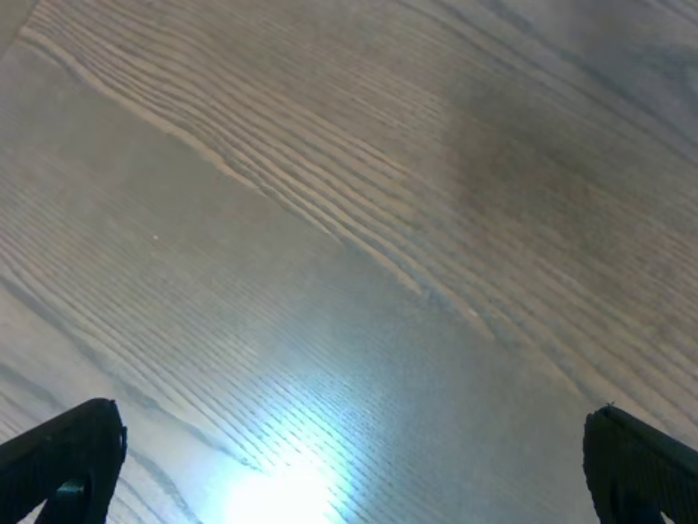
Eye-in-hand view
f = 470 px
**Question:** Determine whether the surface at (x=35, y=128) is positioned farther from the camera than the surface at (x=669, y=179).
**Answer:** Yes.

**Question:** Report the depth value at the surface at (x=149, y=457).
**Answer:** Looks like 15.1 inches.

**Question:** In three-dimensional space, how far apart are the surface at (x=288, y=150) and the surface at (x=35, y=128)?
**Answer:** About 9.6 inches, straight-line.

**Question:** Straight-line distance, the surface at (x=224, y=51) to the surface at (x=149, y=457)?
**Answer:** 13.8 inches or so.

